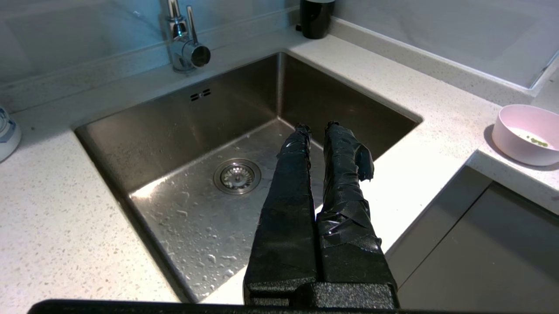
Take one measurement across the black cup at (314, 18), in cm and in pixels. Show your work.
Real span ≈ 8.1 cm
Opposite edges: (299, 16), (330, 21)
Span in the image = √((330 − 299)² + (21 − 16)²) = 31 px
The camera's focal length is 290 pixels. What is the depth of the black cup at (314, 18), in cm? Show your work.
Distance = focal length × real span / span in the image = 290 × 8.1 / 31 = 75.8 cm
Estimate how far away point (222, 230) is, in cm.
57.7
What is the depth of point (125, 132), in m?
0.549
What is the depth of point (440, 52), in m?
0.617
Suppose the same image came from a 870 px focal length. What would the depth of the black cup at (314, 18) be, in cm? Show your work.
Distance = focal length × real span / span in the image = 870 × 8.1 / 31 = 227.3 cm
